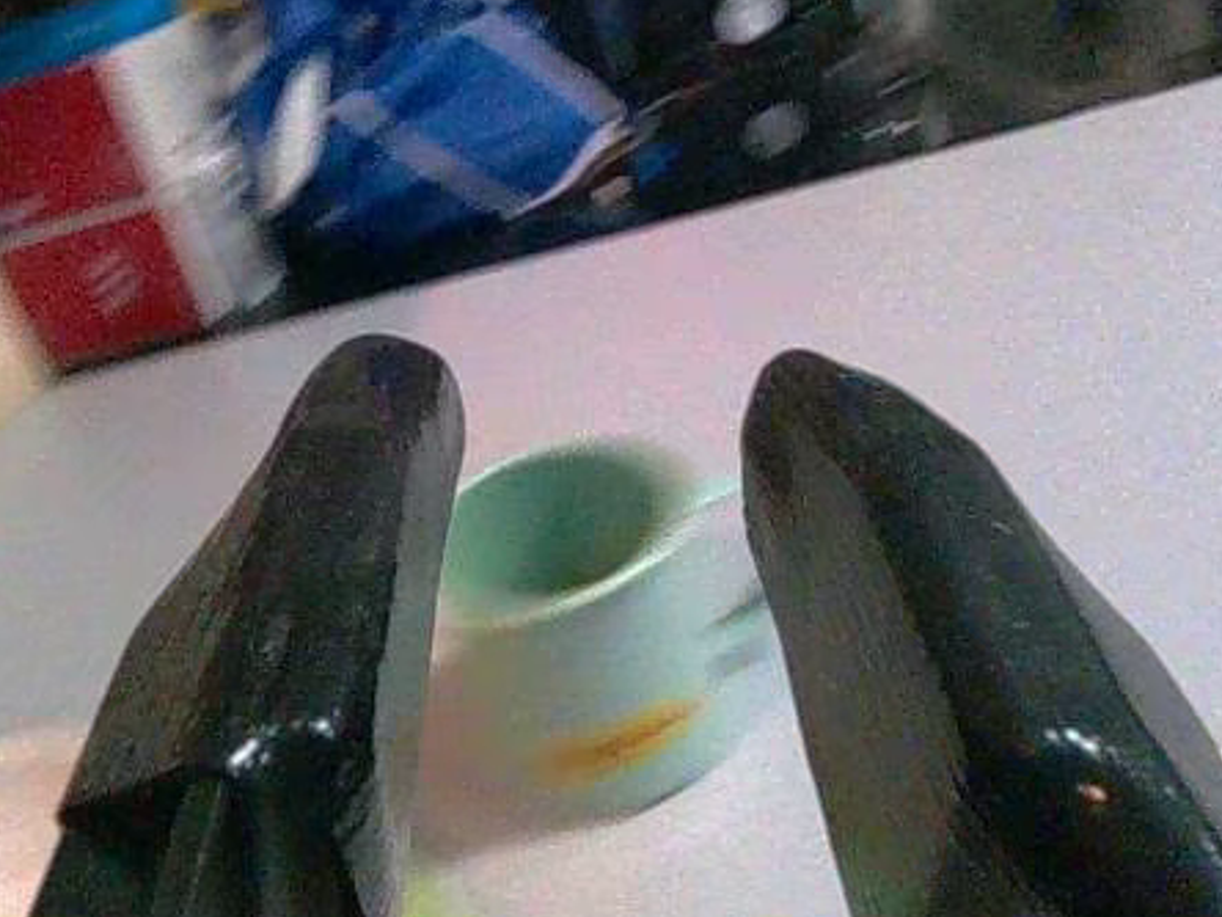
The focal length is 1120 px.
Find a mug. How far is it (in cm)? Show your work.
Location: (606, 634)
Edges: (570, 448), (648, 803)
Apparent size = sqrt((648 - 570)^2 + (803 - 448)^2) = 363 px
Actual size ≈ 10.0 cm
Distance from the camera = focal length * actual size / apparent size = 1120 * 10.0 / 363 = 30.9 cm
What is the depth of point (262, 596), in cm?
6.3
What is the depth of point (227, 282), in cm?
80.1
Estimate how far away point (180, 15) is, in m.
0.861
